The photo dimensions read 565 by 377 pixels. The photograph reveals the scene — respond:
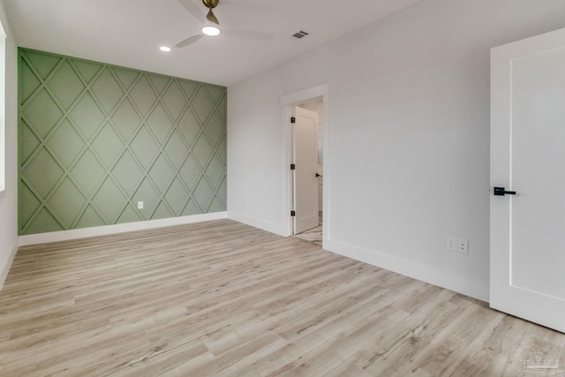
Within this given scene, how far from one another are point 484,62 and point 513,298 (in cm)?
181

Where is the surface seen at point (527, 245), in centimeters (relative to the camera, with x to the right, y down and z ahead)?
(169, 39, 191)

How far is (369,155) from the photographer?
3074 mm

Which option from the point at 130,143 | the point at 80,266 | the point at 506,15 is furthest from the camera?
the point at 130,143

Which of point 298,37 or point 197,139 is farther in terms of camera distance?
point 197,139

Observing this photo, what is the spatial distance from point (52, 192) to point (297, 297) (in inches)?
153

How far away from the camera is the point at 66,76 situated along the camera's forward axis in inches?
157

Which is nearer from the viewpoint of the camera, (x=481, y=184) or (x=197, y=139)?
(x=481, y=184)

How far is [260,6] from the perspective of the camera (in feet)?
8.82

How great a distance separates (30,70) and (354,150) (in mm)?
4410

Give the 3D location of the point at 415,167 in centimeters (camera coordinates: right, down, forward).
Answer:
(129, -21, 269)

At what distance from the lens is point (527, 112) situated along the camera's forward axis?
1.88 metres

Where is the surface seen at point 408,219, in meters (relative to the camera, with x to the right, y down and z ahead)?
(1.25, 0.31, 2.76)

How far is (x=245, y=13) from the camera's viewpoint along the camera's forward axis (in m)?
2.81

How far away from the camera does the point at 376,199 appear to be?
3.03 m

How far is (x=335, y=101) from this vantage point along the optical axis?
3.42 m

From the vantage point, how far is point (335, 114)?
343cm

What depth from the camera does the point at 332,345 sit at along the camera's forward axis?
1.69 meters

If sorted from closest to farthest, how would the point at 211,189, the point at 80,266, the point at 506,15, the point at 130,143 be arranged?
the point at 506,15 < the point at 80,266 < the point at 130,143 < the point at 211,189

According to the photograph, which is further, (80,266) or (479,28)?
(80,266)

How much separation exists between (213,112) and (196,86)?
542 mm

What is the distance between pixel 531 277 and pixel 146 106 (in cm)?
523

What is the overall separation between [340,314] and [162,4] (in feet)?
10.4
